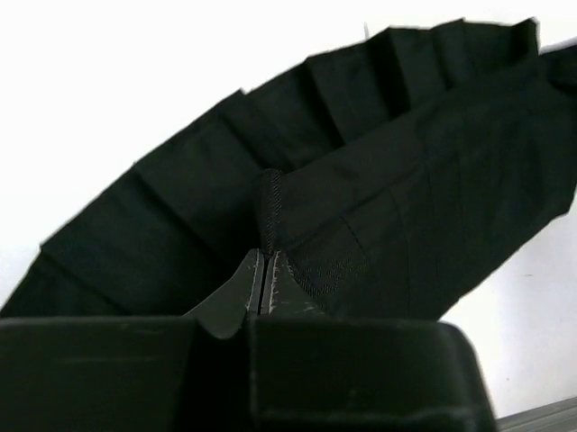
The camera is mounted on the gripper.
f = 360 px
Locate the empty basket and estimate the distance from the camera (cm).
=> Not in this picture
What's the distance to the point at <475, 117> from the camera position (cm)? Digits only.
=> 31.7
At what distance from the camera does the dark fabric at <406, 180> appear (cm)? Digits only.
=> 28.4
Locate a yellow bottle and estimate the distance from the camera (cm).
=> No yellow bottle visible
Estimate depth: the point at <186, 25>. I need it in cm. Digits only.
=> 22.7
